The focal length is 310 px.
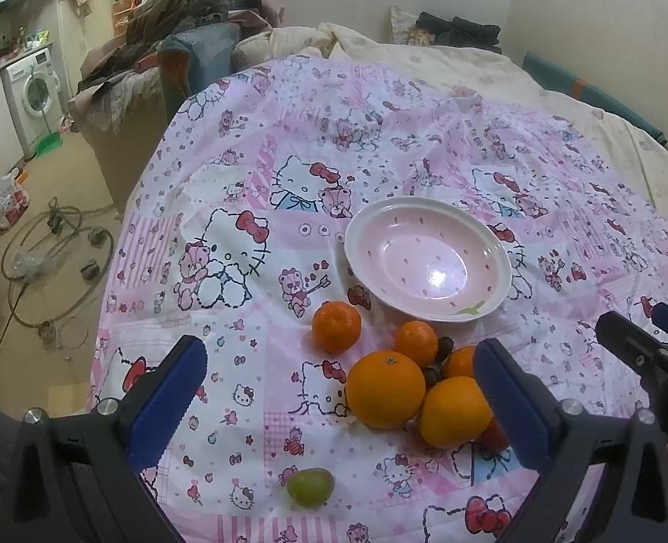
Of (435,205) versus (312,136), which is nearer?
(435,205)

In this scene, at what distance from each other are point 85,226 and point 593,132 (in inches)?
77.20

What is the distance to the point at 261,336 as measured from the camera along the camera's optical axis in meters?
0.26

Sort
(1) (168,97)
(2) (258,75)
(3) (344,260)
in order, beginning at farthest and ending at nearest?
(2) (258,75) > (1) (168,97) > (3) (344,260)

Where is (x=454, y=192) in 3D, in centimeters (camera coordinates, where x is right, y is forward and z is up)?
(19.0, 45.9, 12.3)

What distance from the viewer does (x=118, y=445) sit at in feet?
0.17

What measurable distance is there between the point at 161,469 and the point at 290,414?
0.11 meters

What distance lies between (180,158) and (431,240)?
379 mm

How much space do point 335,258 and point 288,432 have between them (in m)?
0.19

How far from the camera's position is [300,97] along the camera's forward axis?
0.59m

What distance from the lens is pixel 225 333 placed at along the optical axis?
0.830 ft

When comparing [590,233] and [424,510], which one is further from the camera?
[590,233]

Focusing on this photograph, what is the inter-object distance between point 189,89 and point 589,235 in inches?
28.26

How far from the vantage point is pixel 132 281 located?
31.4cm

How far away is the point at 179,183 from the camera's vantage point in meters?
0.39

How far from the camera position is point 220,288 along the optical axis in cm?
28.3

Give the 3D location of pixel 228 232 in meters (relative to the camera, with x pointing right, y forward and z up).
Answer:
(-0.117, 0.331, 0.042)

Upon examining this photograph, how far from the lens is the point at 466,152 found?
0.55 m

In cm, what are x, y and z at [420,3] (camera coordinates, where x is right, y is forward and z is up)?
(46.2, 117.8, 142.6)

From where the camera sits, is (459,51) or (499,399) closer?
(499,399)

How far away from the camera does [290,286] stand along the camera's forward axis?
309 mm

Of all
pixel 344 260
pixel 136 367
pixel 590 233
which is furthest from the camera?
pixel 590 233

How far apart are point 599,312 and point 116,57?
1203mm
